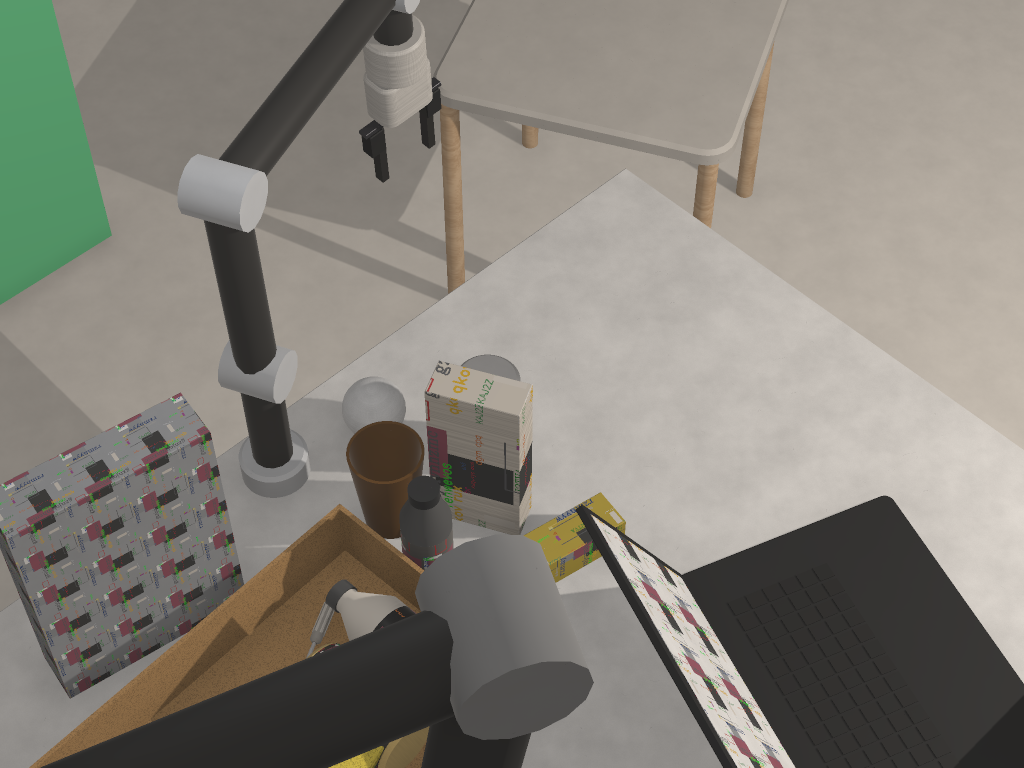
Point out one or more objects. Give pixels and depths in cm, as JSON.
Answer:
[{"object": "bottle", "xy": [425, 523], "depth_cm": 168.7}, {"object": "cup", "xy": [384, 462], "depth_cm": 181.0}]

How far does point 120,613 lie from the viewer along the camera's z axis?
1.662 meters

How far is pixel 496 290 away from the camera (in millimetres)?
2026

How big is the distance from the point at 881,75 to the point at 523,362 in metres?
1.517

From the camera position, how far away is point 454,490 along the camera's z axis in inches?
70.55

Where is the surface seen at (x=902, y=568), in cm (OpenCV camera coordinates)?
(38.5, 18.2, 178.2)

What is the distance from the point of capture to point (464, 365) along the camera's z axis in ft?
5.911

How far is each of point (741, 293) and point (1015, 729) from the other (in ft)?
1.925

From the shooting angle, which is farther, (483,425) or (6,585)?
(6,585)

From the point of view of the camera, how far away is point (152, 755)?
1.018 m

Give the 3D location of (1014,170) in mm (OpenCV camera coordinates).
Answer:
(857, -364, 3078)

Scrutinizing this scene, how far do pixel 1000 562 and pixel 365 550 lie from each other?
631mm

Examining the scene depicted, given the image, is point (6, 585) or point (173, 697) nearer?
point (173, 697)

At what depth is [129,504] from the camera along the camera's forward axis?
61.47 inches

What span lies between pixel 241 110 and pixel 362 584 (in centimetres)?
158.4

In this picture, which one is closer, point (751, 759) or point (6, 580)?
point (751, 759)

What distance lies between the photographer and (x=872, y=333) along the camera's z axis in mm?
2853

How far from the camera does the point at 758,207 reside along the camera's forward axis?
119.10 inches
